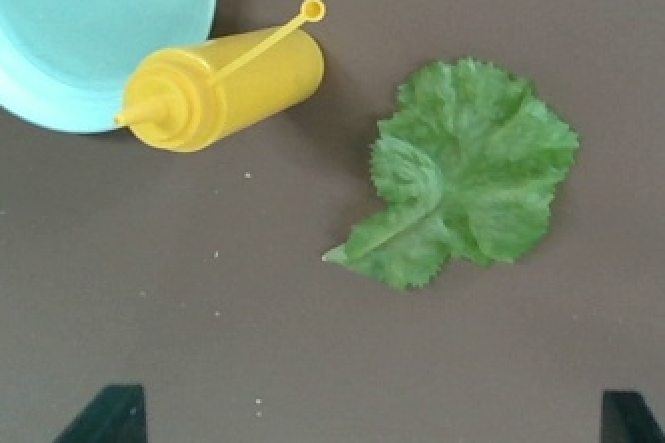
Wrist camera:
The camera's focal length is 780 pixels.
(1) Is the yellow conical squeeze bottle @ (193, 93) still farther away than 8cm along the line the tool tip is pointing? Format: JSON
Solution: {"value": true}
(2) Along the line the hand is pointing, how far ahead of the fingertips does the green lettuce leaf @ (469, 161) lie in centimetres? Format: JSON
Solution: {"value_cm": 29.6}
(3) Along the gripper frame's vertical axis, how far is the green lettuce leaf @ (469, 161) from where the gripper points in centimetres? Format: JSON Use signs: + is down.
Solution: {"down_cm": -0.5}
